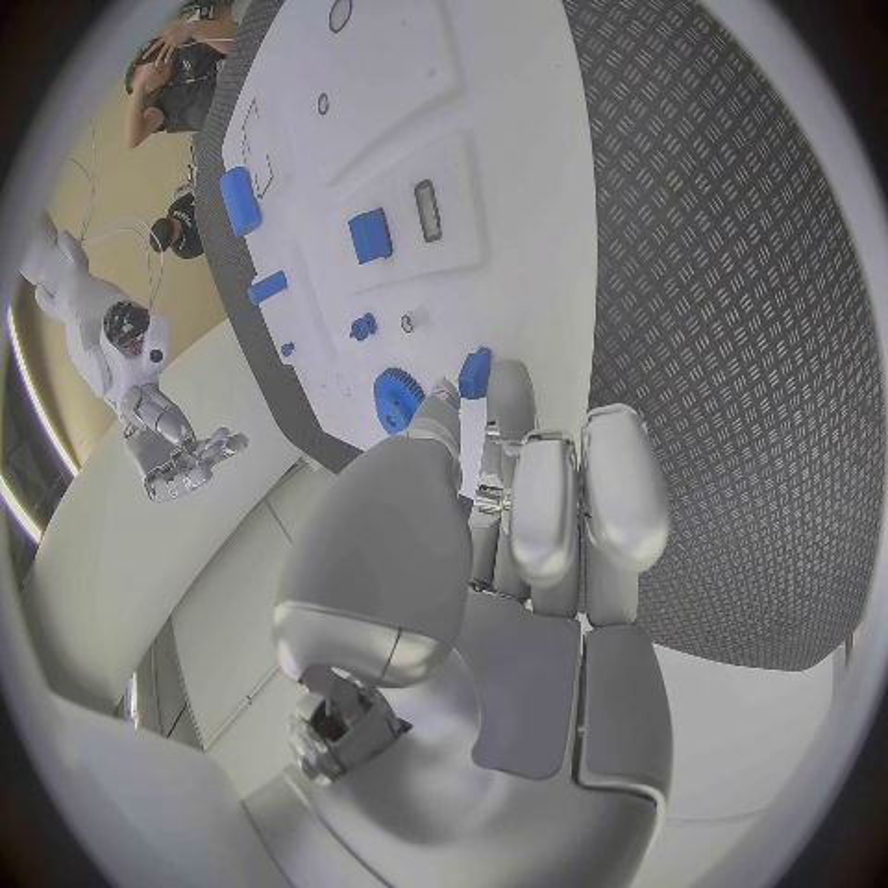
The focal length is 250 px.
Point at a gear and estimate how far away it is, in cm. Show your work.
Location: (398, 396)
Edges: (381, 420), (409, 374)
Size in the image = sqrt((409 - 381)^2 + (420 - 374)^2) = 54 px
Actual size ≈ 4.4 cm
Depth = focal length * actual size / size in the image = 250 * 4.4 / 54 = 20.4 cm
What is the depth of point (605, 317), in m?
0.098
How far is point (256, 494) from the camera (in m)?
1.294
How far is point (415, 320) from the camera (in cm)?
15.8
